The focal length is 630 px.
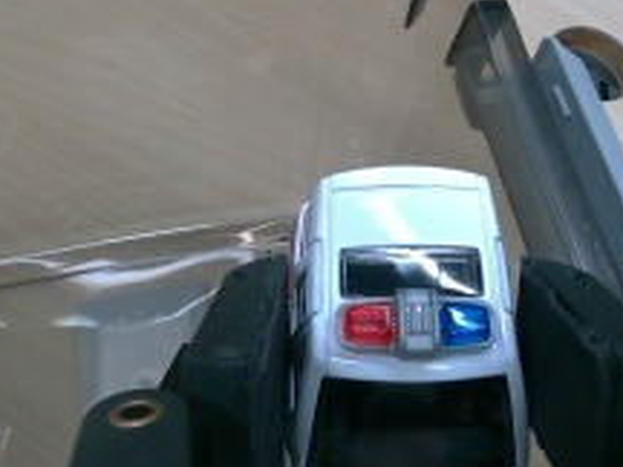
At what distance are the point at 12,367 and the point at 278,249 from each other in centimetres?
11.1

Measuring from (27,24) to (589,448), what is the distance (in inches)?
6.97

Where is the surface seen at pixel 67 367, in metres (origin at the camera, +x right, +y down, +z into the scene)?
(-0.092, 0.051, 0.242)

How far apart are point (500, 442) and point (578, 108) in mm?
112

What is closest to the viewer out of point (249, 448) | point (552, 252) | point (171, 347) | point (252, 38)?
point (249, 448)

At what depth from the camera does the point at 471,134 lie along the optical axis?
0.172 metres

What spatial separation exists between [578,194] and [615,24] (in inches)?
9.85

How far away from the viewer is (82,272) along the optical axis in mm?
259

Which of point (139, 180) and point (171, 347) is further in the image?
point (139, 180)

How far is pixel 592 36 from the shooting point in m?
0.339

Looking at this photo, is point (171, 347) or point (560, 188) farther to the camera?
point (171, 347)

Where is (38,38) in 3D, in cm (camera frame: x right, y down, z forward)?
(-7.8, -5.6, 18.7)

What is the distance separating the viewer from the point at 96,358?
0.243 metres

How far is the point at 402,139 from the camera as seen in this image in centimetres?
21.9

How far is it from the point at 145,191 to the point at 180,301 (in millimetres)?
53

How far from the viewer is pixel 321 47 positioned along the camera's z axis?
7.91 inches

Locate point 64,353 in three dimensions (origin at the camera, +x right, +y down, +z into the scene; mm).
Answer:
(-94, 46, 244)

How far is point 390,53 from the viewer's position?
195 millimetres

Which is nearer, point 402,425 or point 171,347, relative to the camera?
point 402,425

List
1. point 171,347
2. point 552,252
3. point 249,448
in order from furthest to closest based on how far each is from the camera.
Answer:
point 171,347 > point 552,252 > point 249,448

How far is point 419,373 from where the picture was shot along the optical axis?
0.251ft

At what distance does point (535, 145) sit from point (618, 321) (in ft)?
0.266

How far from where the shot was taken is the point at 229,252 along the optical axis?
0.265 metres
